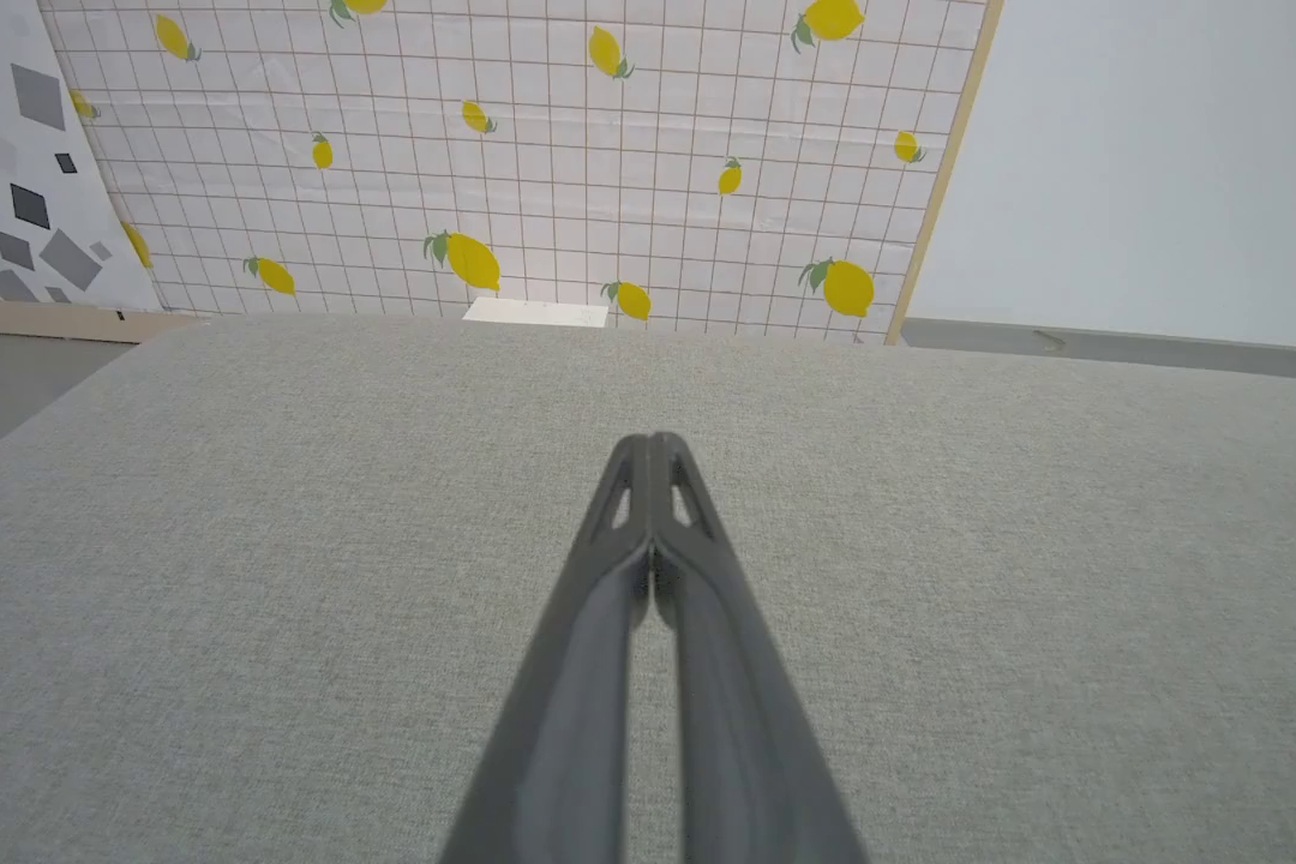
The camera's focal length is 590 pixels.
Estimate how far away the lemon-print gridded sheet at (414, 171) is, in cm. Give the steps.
Physical size: about 127.5 cm
Opposite edges: (102, 171), (936, 171)
Apparent size = 936 - 102 = 834 px
Depth = focal length * physical size / apparent size = 590 * 127.5 / 834 = 90.2 cm
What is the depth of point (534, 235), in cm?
92.2
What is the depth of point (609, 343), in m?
0.425
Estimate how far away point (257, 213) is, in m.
0.934
